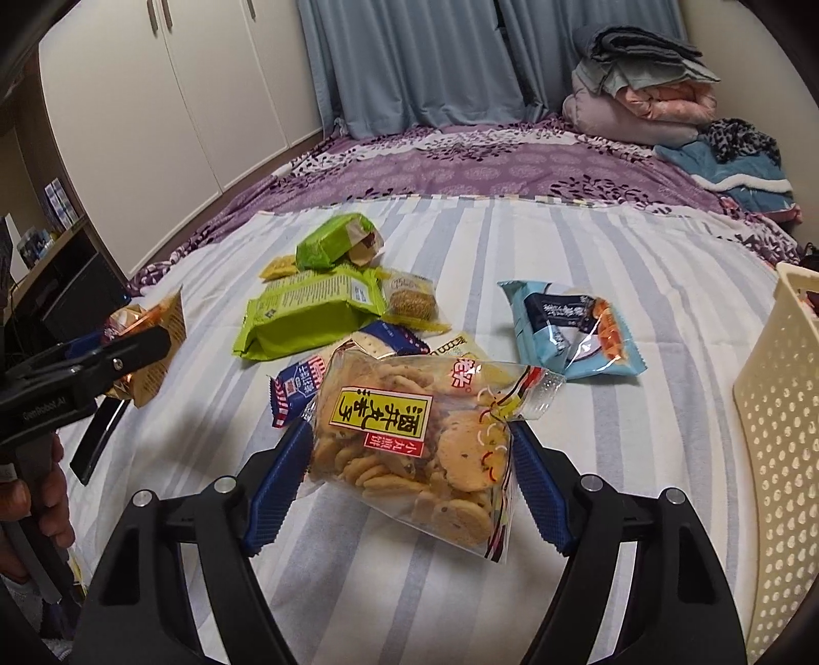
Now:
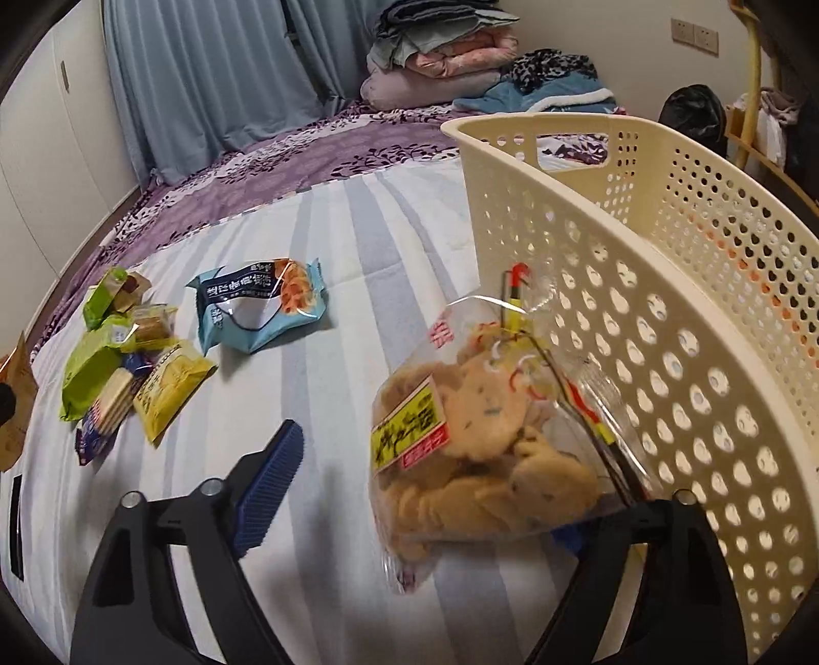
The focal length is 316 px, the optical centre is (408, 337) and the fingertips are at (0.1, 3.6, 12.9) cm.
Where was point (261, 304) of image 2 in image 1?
[582, 338]
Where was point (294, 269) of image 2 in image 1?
[611, 315]
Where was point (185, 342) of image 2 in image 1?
[466, 336]
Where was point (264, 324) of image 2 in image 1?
[579, 358]
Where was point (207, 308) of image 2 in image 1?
[547, 328]
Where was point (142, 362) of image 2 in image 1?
[407, 341]
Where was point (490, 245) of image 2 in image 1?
[757, 372]
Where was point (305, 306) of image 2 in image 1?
[623, 358]
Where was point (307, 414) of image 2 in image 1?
[621, 473]
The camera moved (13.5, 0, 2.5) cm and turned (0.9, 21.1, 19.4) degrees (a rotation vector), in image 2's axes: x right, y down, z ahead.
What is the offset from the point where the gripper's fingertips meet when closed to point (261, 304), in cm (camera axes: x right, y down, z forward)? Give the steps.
In image 1: (582, 338)
Lens distortion: too large to triangulate
Estimated depth ≈ 19.5 cm
Right of the camera ≈ -9.9 cm
Down from the camera ≈ -2.2 cm
Offset = (right, down, depth) - fingertips = (-9.9, -2.2, 19.5) - (0.1, 3.6, 12.9) = (-10.0, -5.8, 6.6) cm
Between the fingers? no
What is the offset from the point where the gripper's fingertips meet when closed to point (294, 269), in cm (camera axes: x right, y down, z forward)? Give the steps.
In image 1: (611, 315)
Lens distortion: too large to triangulate
Estimated depth ≈ 20.7 cm
Right of the camera ≈ -8.0 cm
Down from the camera ≈ -4.7 cm
Offset = (right, down, depth) - fingertips = (-8.0, -4.7, 20.7) - (0.1, 3.6, 12.9) = (-8.1, -8.3, 7.8) cm
Between the fingers? no
